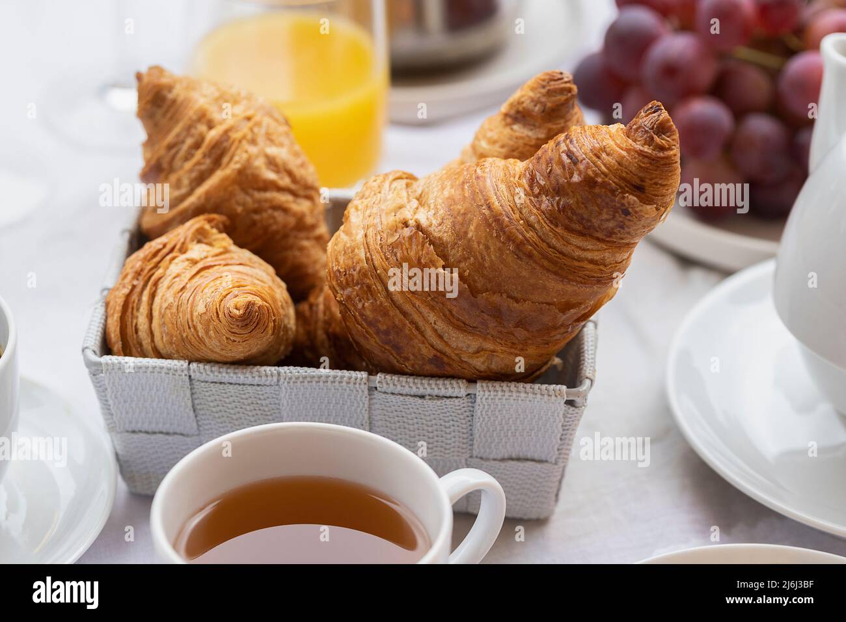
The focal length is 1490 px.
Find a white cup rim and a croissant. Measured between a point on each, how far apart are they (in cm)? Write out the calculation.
White cup rim: pixel (315, 427), depth ~ 46.4 cm
Croissant: pixel (500, 251), depth ~ 47.6 cm
Offset across the image ~ 8.0 cm
Depth offset = 47.6 - 46.4 = 1.2 cm
Distance = sqrt(offset across the image**2 + depth offset**2) = sqrt(8.0**2 + 1.2**2) = 8.1 cm
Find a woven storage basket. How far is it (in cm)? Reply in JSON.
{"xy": [344, 399], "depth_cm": 50.4}
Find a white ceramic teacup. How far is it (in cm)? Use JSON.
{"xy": [327, 463], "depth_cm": 46.8}
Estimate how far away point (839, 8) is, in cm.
68.4
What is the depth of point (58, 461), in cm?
53.4
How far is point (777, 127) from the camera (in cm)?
67.4
